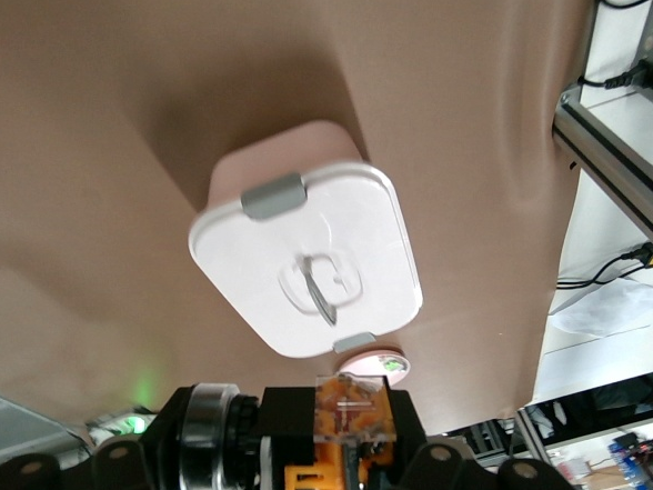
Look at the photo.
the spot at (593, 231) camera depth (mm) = 830
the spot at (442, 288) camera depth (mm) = 866
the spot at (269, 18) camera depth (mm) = 459
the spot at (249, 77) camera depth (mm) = 498
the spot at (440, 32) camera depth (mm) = 502
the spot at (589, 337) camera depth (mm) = 1166
